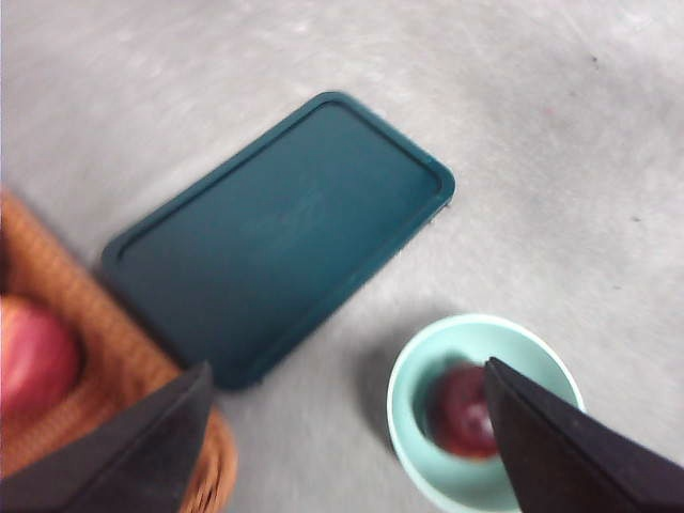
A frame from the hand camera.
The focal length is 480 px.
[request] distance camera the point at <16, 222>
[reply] 32.0 cm.
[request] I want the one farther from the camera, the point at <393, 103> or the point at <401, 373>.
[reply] The point at <393, 103>.
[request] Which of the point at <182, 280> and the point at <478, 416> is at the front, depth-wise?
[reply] The point at <478, 416>.
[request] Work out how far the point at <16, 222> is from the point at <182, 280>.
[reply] 11.2 cm.
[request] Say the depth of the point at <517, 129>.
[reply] 46.7 cm.
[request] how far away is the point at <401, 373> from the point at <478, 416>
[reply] 6.4 cm.
